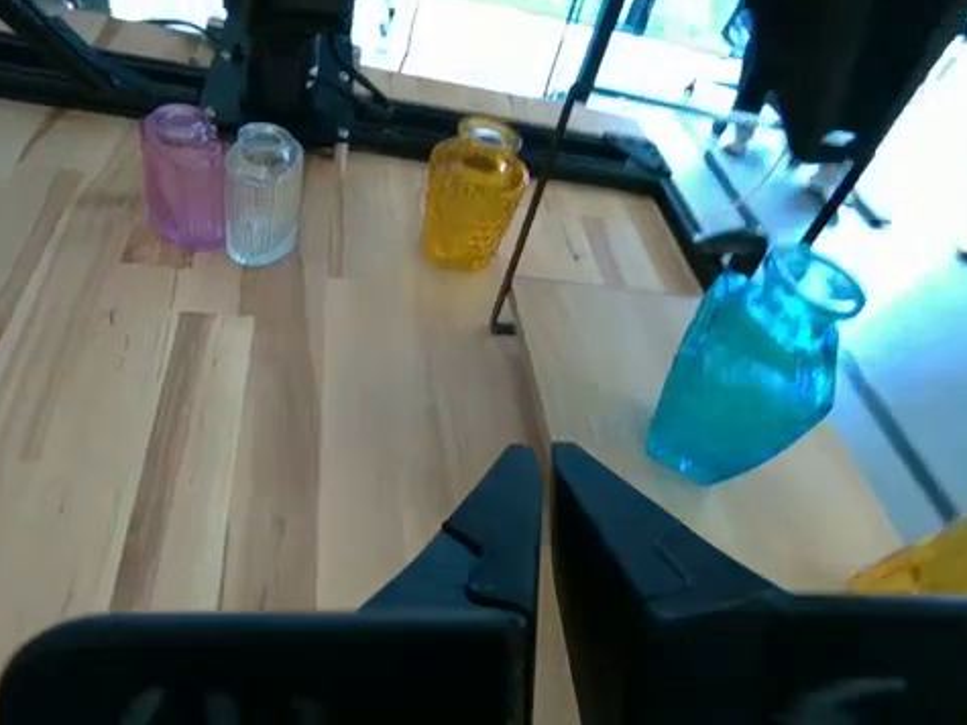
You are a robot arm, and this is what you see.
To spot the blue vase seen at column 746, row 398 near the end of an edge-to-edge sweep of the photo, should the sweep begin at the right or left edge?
left
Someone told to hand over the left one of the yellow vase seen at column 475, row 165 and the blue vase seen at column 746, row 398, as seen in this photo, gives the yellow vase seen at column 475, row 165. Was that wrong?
no
